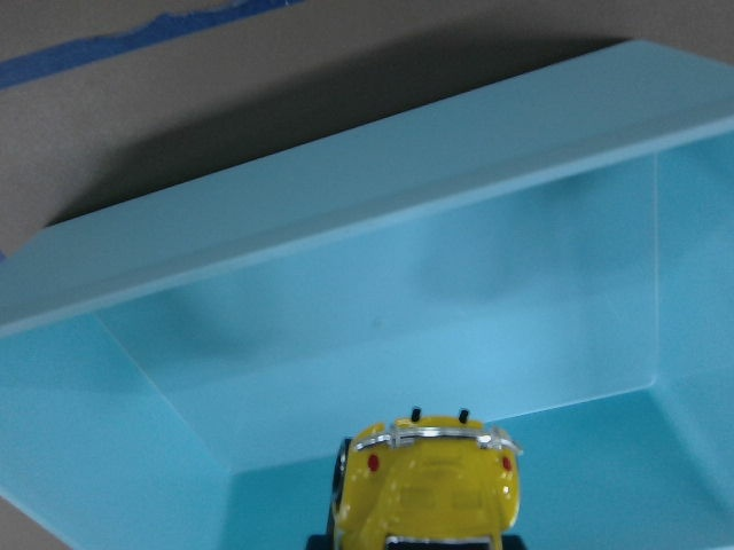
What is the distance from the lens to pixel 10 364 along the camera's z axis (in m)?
0.226

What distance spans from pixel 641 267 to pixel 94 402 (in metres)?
0.294

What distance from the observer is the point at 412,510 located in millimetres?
116

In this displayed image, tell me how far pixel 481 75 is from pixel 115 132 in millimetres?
166

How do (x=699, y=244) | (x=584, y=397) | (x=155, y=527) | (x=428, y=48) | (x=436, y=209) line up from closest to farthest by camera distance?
(x=436, y=209) → (x=428, y=48) → (x=699, y=244) → (x=155, y=527) → (x=584, y=397)

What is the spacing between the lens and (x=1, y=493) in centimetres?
20.8

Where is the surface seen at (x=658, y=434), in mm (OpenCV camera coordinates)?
(174, 96, 314)

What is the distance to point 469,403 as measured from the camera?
0.340m

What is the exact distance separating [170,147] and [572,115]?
0.175m

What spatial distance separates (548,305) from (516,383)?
2.44 inches

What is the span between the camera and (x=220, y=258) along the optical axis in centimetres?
15.8

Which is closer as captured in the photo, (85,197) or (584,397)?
(85,197)

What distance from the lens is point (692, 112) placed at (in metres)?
0.143

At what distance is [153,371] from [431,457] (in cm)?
24.1

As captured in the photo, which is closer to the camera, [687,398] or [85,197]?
[85,197]

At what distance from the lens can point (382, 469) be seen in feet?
0.411

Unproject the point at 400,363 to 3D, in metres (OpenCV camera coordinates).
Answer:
(0.020, 0.055, 0.319)

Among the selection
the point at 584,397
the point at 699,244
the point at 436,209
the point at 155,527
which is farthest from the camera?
the point at 584,397

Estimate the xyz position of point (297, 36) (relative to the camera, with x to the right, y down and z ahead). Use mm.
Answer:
(-29, -98, 218)

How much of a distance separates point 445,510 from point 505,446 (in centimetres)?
2.4

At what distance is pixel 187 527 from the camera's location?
32.0 cm

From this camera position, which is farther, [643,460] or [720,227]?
[643,460]

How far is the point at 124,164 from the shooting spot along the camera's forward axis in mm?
250
